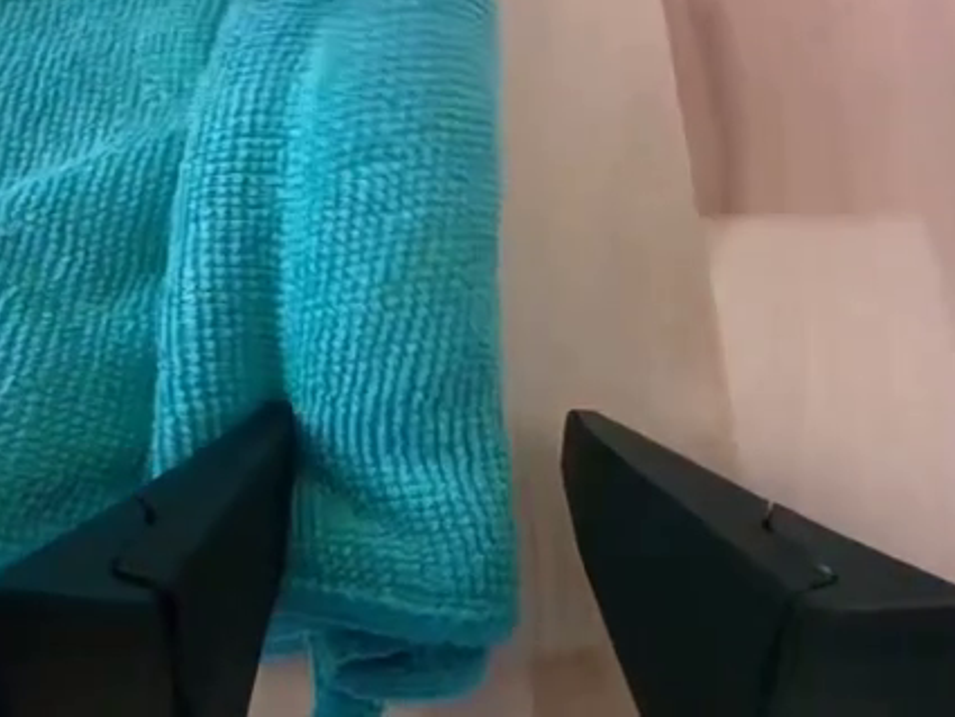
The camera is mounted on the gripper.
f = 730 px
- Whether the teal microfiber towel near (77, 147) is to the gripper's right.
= No
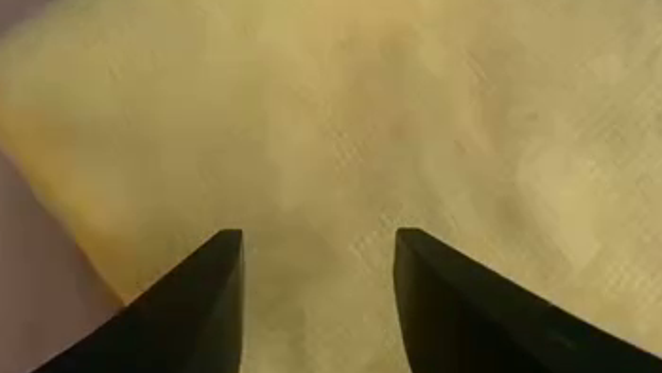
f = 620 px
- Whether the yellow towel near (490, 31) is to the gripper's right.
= Yes
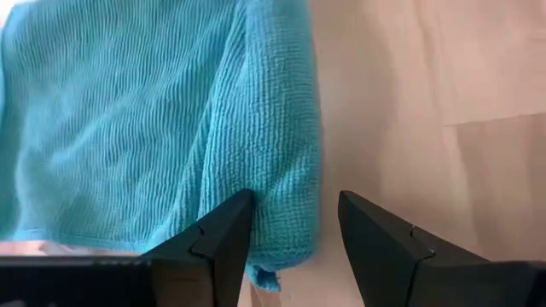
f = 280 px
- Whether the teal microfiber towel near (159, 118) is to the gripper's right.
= No
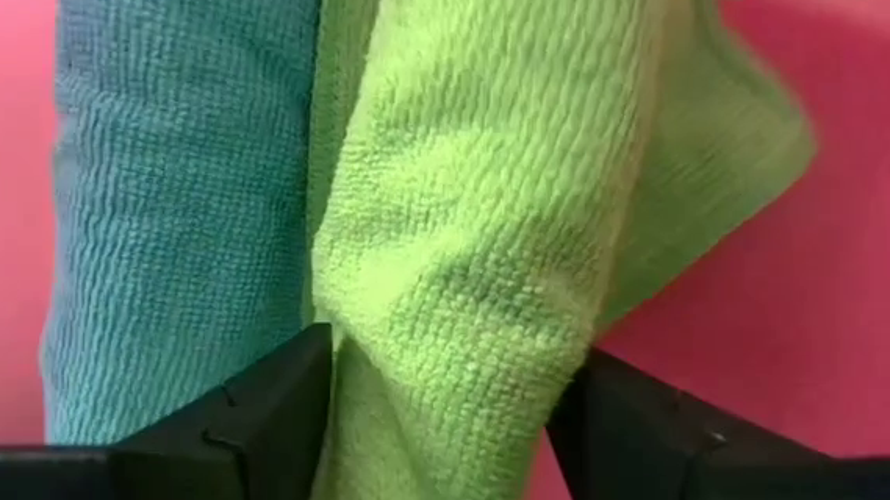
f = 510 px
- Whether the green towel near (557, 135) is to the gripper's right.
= Yes
